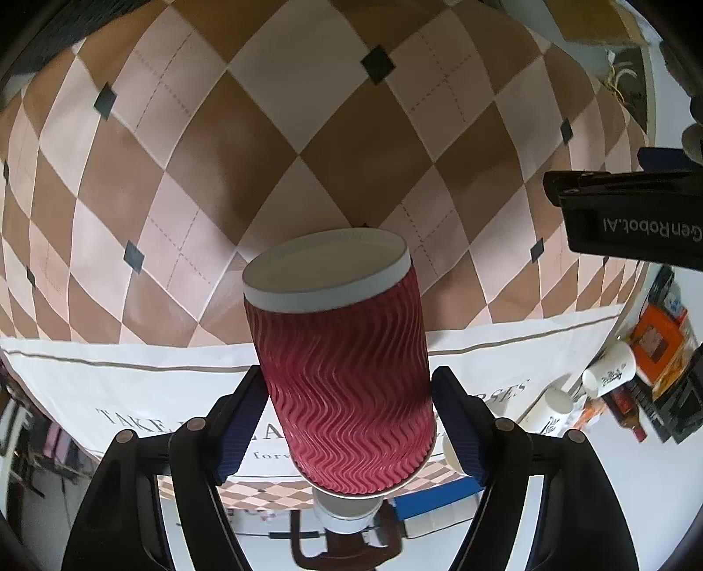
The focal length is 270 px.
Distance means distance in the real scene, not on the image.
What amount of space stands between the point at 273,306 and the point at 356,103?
0.084 m

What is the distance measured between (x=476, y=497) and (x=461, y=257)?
1443 millimetres

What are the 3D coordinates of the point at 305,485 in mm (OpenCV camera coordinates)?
(-62, 265, 316)

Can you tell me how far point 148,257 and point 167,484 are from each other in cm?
44.2

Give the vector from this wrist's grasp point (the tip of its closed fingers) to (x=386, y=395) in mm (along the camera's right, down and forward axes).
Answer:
(11, -5, -45)

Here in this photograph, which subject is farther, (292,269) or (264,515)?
(264,515)

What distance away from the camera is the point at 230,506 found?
38.5 centimetres

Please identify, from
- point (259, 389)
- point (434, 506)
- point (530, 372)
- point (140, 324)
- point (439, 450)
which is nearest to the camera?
point (259, 389)

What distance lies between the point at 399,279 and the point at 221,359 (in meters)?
0.127

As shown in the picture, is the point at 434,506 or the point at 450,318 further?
the point at 434,506

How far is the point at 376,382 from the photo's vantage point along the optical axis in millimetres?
82

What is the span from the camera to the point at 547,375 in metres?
0.257

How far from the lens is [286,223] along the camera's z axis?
0.113 m

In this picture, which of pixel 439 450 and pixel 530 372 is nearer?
pixel 530 372

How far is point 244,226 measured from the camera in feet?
0.362

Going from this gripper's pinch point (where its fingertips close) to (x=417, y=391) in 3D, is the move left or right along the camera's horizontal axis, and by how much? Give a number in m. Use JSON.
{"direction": "right", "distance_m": 0.024}

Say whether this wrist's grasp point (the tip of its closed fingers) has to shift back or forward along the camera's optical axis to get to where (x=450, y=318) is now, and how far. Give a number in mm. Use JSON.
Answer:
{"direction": "forward", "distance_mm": 36}

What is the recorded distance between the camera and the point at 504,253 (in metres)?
0.142

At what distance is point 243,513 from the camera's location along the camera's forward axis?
154.0cm

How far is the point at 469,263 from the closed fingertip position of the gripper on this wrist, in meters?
0.089

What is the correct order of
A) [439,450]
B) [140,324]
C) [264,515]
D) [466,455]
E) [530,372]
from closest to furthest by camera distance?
[466,455] < [140,324] < [530,372] < [439,450] < [264,515]

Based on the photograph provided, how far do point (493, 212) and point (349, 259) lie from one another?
9.4cm

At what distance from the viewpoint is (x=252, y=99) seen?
0.079 meters

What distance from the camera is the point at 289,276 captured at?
8.2 cm

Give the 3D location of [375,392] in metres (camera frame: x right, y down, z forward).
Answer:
(0.009, 0.030, 0.082)

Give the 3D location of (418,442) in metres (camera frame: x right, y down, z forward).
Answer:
(0.028, 0.059, 0.098)

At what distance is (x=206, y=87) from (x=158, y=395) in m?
0.208
